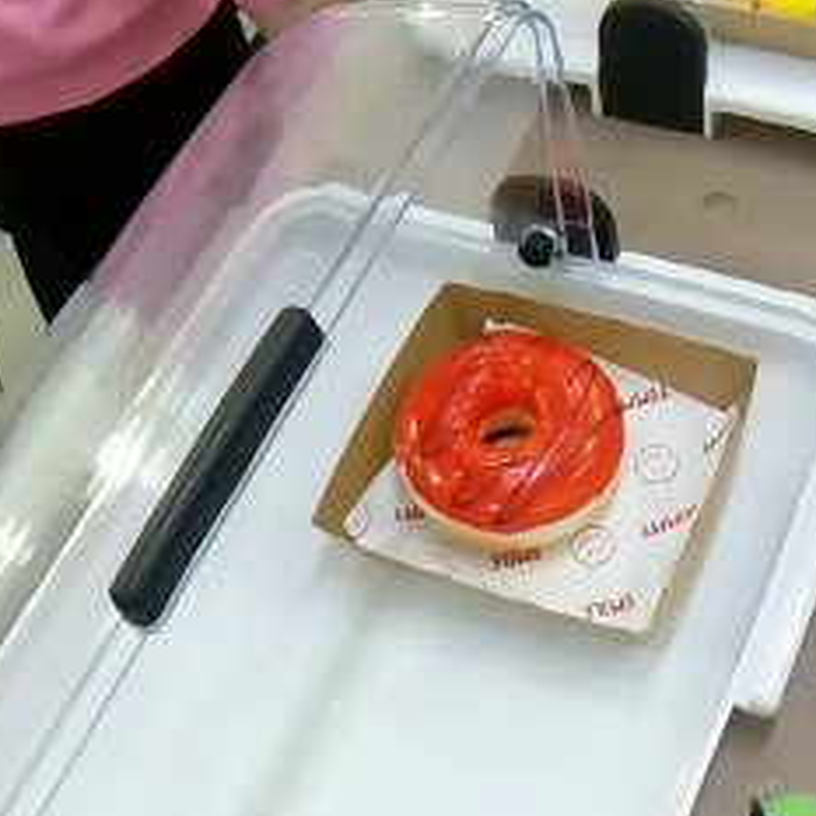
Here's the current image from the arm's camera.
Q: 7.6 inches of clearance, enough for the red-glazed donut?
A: Yes.
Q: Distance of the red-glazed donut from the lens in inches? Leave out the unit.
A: 20.7
